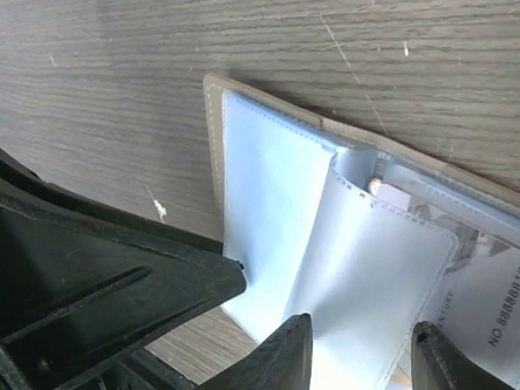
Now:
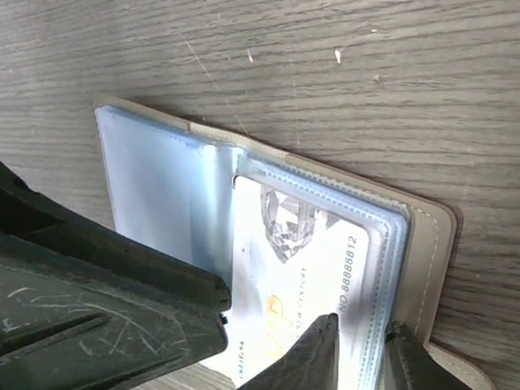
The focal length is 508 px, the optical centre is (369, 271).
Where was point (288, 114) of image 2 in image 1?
[444, 118]
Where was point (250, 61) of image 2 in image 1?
[404, 54]
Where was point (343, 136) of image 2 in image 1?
[513, 150]
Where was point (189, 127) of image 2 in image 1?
[321, 122]
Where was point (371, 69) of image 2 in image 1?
out of view
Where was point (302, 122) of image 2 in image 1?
[461, 129]
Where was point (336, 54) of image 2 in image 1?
out of view
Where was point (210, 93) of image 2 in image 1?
[347, 84]
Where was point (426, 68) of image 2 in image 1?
out of view
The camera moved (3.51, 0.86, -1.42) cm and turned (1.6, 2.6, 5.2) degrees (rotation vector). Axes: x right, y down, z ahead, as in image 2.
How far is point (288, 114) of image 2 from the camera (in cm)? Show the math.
Match in image 1: (444, 118)
Lens distortion: small
Corrected for the turn = (444, 118) rotated by (-1.6, -2.6, -5.2) degrees = (407, 129)
Disparity in x = 407 - 288 = 119 px
Pixels from centre = 407 - 369 = 38 px
Depth = (focal length * move right - pixels from centre * move ahead) / disparity = (508 * 3.51 - 38 * (-1.42)) / 119 = (1783.08 - (-53.96)) / 119 = 1837.04 / 119 = 15.4 cm
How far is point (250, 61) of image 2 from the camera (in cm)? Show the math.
Match in image 1: (404, 54)
Lens distortion: small
Corrected for the turn = (404, 54) rotated by (-1.6, -2.6, -5.2) degrees = (362, 70)
Disparity in x = 362 - 250 = 112 px
Pixels from centre = 362 - 369 = -7 px
Depth = (focal length * move right - pixels from centre * move ahead) / disparity = (508 * 3.51 - (-7) * (-1.42)) / 112 = (1783.08 - 9.94) / 112 = 1773.14 / 112 = 15.8 cm
